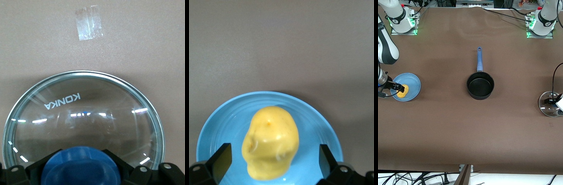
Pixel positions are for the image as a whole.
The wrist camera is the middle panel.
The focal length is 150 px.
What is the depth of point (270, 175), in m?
0.172
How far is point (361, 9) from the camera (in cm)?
18.4
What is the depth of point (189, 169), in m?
0.102
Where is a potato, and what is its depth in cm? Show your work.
Pixel: (271, 143)
Edges: (246, 134), (295, 154)
Apparent span = √((295 - 246)² + (154 - 134)²) = 53 px
True span ≈ 6.2 cm
Distance from the camera = focal length · true span / apparent span = 150 · 6.2 / 53 = 17.5 cm
